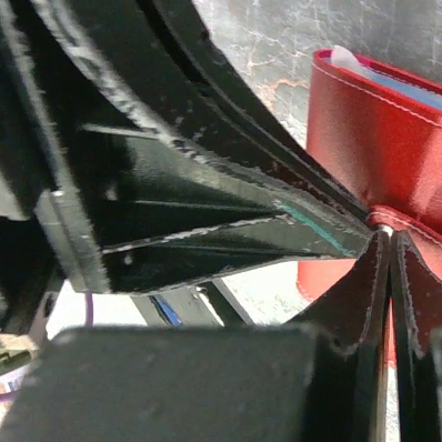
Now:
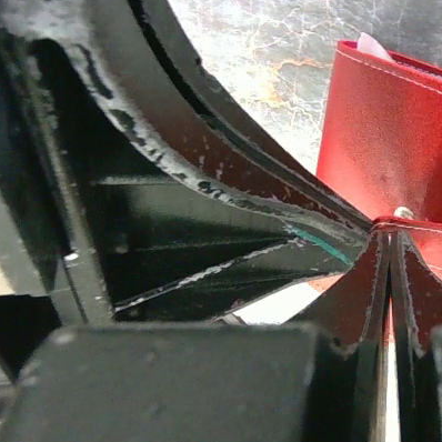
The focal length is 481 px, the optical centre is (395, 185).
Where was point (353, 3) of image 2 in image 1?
[342, 27]
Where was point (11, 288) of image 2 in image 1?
moved
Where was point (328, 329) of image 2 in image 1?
on the gripper
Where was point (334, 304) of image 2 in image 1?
on the gripper
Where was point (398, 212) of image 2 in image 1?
hidden
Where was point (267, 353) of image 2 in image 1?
on the gripper
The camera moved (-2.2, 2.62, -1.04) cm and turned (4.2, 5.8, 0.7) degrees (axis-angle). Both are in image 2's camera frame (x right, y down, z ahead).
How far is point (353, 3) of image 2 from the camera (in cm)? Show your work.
Same point in image 1: (342, 27)
Lens distortion: small
With the camera's turn undone = (342, 27) rotated by (-4.2, -5.8, -0.7) degrees = (292, 64)
Shift in x = 292 - 353 = -61 px
Pixels from centre = 292 - 395 = -103 px
Depth = (focal length × move right - pixels from centre × move ahead) / shift = (481 × (-2.2) - (-103) × (-1.04)) / (-61) = (-1058.2 - 107.12) / (-61) = -1165.32 / (-61) = 19.1 cm
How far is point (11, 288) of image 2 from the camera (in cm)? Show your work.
Same point in image 1: it moved, so can't triangulate
Depth ≈ 7.8 cm
